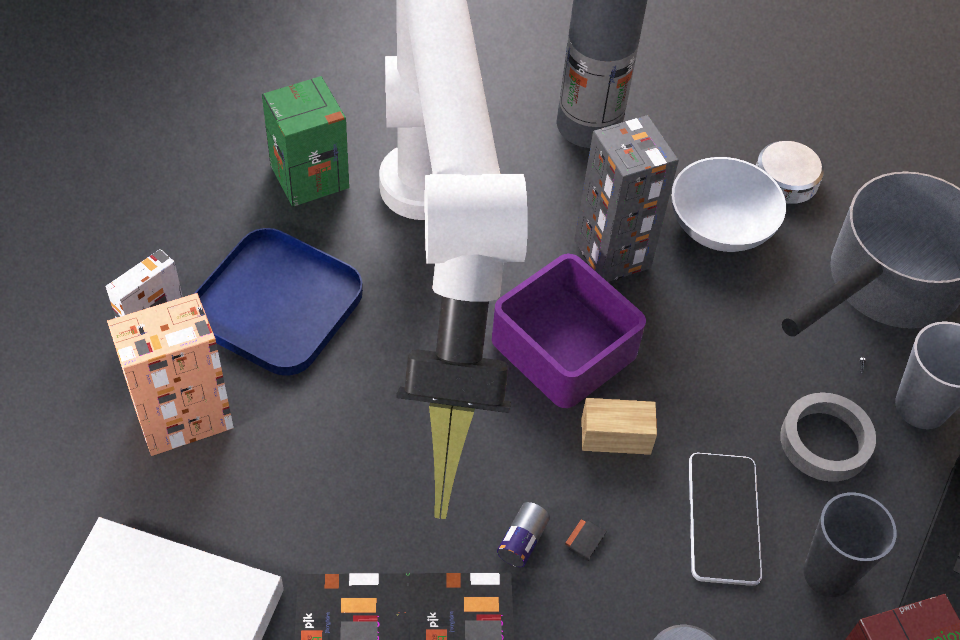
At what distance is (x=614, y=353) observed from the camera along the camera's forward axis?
147.0cm

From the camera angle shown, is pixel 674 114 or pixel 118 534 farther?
pixel 674 114

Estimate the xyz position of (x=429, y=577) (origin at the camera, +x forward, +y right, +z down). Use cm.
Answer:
(133.4, -5.1, 26.2)

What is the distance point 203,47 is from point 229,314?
0.457 meters

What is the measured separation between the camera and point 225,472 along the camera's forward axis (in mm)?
1422

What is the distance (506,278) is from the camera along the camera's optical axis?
5.226 ft

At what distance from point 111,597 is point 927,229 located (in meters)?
1.072

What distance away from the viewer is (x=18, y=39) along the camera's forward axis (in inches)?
70.38

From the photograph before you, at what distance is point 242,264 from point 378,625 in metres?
0.501

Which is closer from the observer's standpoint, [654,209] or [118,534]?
[118,534]

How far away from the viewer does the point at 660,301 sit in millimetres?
1584

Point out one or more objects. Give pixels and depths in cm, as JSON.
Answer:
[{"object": "cup", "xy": [922, 388], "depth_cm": 143.5}, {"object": "box", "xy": [306, 140], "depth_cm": 155.8}]

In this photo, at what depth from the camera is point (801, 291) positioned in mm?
1604

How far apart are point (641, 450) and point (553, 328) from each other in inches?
7.47

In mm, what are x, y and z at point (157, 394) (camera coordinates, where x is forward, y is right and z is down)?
(1342, -331, 76)

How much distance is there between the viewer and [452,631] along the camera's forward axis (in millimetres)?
1302

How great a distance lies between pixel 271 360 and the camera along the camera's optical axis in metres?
1.504

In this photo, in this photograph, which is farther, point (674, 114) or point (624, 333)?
point (674, 114)
